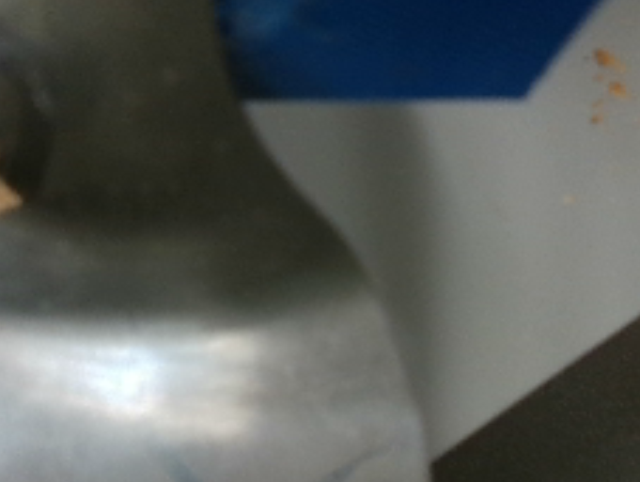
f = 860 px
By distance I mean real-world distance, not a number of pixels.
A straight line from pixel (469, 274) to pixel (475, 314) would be 0.7 cm long.
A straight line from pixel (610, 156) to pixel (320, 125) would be 4.3 cm long.
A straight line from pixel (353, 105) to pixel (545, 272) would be 4.0 cm long.
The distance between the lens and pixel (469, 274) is 12.7 cm.
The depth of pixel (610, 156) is 12.4 cm.
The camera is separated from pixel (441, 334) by 12.9 cm.
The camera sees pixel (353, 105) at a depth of 11.3 cm.
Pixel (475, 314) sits 12.9 cm from the camera.
